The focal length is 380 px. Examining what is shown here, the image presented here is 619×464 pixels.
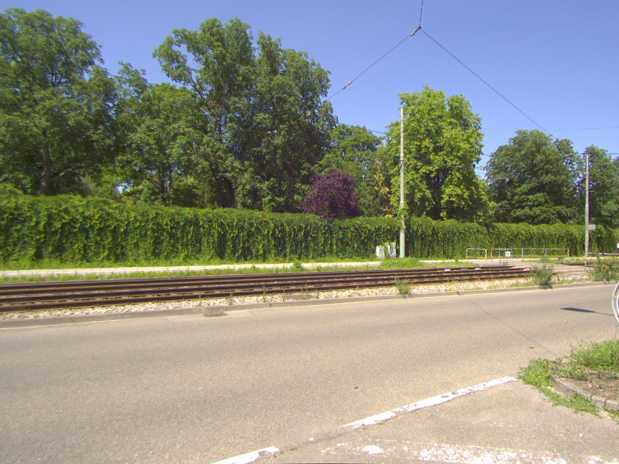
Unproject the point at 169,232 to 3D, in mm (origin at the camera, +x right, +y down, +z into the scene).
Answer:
(-7088, 24, 19763)

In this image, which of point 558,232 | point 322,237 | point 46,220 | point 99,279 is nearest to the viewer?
point 99,279

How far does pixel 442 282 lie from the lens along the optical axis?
13.6 meters

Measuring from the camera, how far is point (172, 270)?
50.6 feet

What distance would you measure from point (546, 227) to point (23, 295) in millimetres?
40271

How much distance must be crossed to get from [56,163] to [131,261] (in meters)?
13.9

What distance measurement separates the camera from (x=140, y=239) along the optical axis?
19085 millimetres

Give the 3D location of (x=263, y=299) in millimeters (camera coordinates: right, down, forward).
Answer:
(-1067, 1510, 8956)

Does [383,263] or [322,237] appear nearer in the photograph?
[383,263]

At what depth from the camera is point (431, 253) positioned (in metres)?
28.9

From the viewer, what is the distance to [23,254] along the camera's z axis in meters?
16.9

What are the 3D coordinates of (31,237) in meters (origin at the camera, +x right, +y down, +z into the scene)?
(-12.01, 0.23, 17.12)

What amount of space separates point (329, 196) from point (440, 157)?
51.6 ft

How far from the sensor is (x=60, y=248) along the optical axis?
17669 mm

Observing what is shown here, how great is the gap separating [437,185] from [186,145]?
21936mm

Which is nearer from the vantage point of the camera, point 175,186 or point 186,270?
point 186,270

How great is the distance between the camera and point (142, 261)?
61.5ft

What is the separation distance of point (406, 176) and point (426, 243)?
5.65m

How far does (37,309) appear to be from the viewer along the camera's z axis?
8209mm

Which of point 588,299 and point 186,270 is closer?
point 588,299

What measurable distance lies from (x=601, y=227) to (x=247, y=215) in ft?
131

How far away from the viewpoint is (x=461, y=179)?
31.1 metres

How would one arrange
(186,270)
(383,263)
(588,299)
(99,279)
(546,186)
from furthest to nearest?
(546,186), (383,263), (186,270), (99,279), (588,299)
